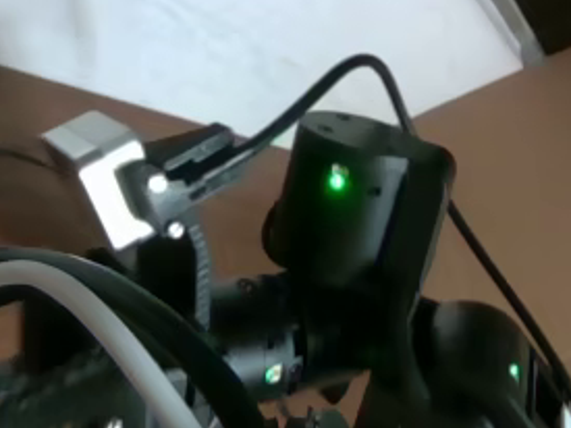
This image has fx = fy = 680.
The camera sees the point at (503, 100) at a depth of 100.8 centimeters.
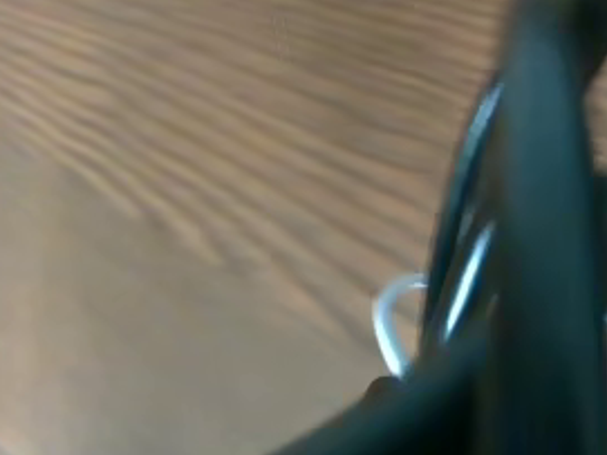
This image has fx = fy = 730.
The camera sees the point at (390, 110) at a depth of 26.1 centimeters.
